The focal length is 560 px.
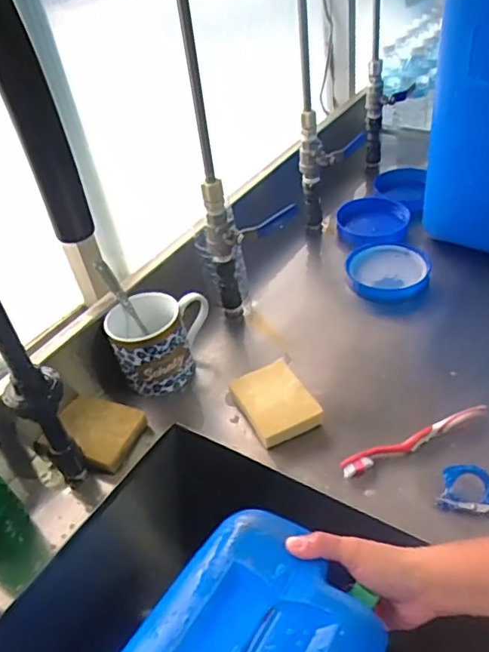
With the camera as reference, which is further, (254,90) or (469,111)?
(254,90)

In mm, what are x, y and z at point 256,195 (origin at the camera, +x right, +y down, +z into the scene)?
(21, -226, 973)

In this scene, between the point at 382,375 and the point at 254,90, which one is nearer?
the point at 382,375

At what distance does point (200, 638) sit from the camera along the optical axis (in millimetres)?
414

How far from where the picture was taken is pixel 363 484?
23.17 inches

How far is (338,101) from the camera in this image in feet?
3.97

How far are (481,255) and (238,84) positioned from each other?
77.3 cm

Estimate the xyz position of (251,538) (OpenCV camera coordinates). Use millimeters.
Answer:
(6, 182, 483)

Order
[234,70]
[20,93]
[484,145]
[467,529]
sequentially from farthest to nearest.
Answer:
[234,70], [484,145], [467,529], [20,93]

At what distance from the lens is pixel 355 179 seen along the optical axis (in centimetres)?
111.9

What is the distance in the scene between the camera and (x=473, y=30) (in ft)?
2.16

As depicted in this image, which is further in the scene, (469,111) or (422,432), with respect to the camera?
(469,111)

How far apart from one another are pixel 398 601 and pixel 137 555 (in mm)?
464

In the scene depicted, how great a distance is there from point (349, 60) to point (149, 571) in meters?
1.05

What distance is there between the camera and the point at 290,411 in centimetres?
64.0

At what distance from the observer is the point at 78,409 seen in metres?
0.68

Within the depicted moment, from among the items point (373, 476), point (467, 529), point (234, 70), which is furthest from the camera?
point (234, 70)

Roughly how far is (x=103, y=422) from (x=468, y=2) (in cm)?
65.2

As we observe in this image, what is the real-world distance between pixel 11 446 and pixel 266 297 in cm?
39.5

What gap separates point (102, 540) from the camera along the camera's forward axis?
0.79 metres

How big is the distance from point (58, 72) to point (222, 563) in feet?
1.91

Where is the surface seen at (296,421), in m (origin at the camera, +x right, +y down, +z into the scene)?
(0.058, 0.107, 0.628)

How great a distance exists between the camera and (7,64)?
0.24 metres
